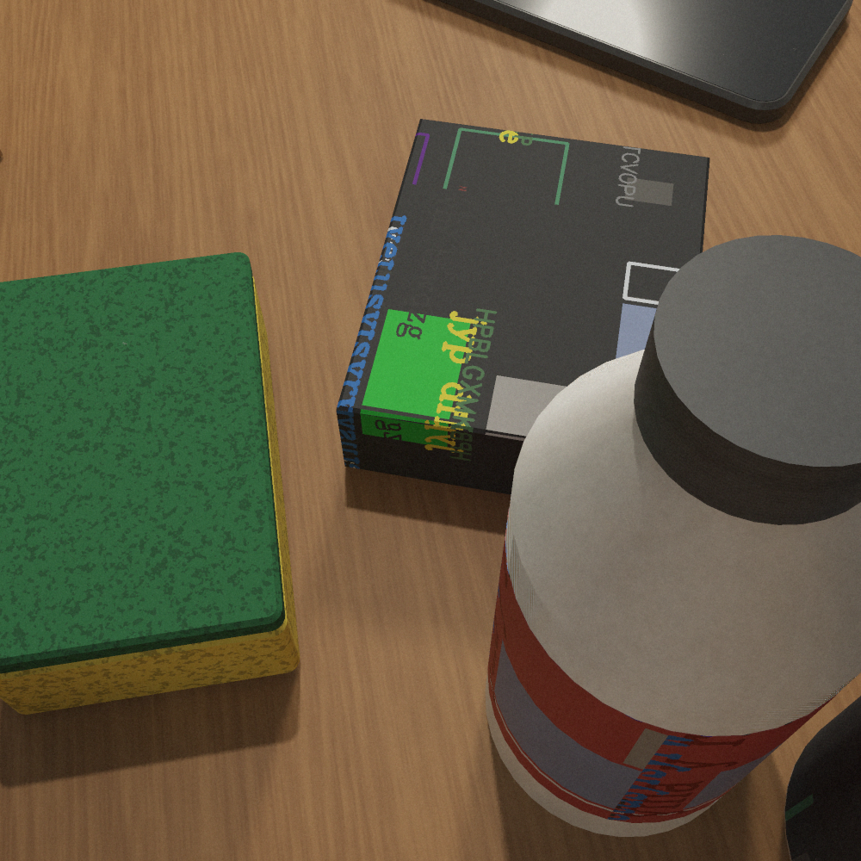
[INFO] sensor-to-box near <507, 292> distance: 240 millimeters.
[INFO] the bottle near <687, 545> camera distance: 118 millimeters.
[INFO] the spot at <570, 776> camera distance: 177 millimeters.
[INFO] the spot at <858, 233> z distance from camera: 284 millimeters.
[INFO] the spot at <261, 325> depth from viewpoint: 248 millimeters.
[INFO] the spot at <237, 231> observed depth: 286 millimeters.
